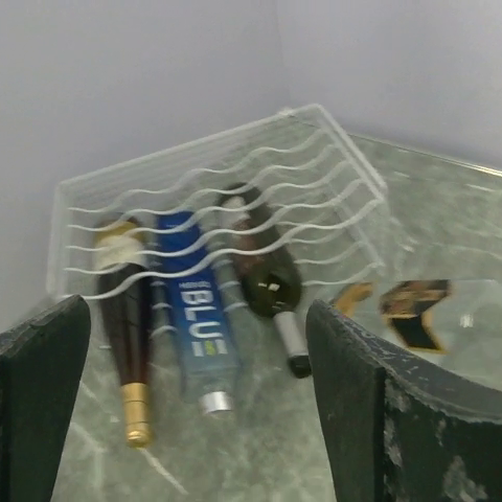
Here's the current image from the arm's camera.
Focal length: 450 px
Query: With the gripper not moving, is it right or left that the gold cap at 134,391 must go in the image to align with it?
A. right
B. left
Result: A. right
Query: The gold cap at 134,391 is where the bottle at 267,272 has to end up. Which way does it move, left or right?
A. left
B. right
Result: A. left
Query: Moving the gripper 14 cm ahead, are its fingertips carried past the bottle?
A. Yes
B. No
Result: B. No
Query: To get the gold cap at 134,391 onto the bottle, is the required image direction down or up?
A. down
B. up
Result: B. up
